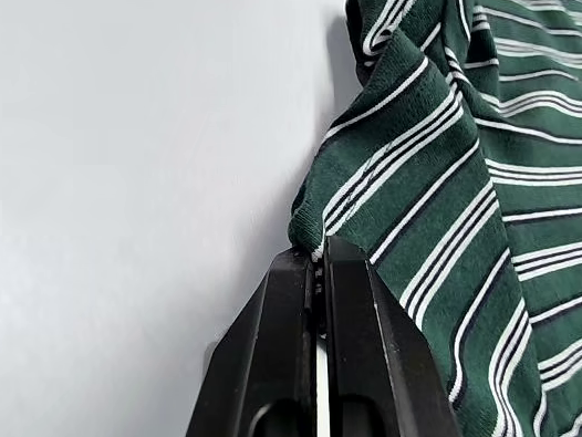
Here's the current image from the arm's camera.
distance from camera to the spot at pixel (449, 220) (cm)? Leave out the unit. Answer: 12.5
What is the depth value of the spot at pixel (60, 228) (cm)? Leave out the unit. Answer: 9.6
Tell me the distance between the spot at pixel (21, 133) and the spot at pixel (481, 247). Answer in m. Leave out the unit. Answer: 0.156
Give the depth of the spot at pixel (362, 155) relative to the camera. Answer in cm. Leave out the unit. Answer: 12.1
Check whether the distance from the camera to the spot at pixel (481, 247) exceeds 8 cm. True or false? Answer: true
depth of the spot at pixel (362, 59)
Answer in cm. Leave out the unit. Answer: 14.6
